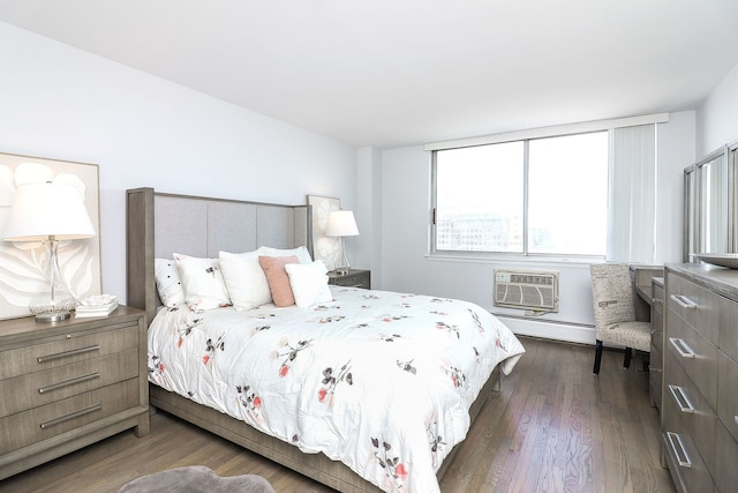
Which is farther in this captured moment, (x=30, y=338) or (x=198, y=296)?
(x=198, y=296)

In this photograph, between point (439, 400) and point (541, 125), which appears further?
point (541, 125)

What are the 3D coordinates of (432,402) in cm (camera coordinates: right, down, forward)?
(27, 66, 156)

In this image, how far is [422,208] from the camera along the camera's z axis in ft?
16.2

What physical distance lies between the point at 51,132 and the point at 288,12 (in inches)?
64.5

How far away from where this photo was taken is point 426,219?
493 cm

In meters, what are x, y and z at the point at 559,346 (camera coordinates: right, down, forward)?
(2.04, 1.07, 3.96)

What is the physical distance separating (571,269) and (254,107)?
3.66 metres

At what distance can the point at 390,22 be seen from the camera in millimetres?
2057

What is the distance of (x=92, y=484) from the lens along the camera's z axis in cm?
180

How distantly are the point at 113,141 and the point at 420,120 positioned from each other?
2.68m

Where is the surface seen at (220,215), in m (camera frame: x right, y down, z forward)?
(-1.26, -0.27, 3.16)

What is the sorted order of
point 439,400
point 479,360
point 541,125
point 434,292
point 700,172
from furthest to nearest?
point 434,292 > point 541,125 > point 700,172 > point 479,360 > point 439,400

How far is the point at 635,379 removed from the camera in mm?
3088

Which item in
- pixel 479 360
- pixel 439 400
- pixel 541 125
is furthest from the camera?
pixel 541 125

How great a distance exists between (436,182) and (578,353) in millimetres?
2570

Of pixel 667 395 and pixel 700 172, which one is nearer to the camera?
pixel 667 395

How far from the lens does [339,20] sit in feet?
6.68

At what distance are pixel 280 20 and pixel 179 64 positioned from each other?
3.23ft

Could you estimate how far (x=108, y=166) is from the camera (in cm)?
253

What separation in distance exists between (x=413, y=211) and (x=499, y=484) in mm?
3603

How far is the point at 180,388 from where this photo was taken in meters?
2.21

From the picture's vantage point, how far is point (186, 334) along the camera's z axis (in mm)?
2240
